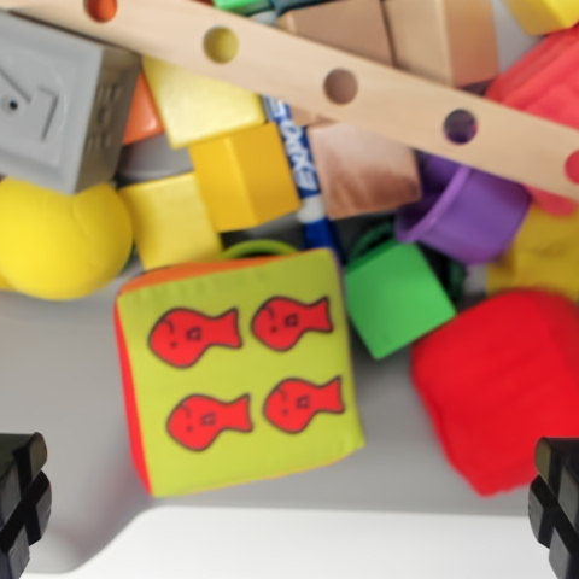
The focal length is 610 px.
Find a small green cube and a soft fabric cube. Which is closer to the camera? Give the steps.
Small green cube: pixel (398, 302), depth ≈ 28.9 cm
Soft fabric cube: pixel (234, 346), depth ≈ 20.9 cm
Depths: 20.9 < 28.9
Closer to the camera: soft fabric cube
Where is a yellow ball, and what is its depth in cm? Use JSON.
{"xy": [58, 246], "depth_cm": 25.3}
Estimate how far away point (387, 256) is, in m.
0.284
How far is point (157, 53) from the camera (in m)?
0.244
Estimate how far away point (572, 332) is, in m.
0.271
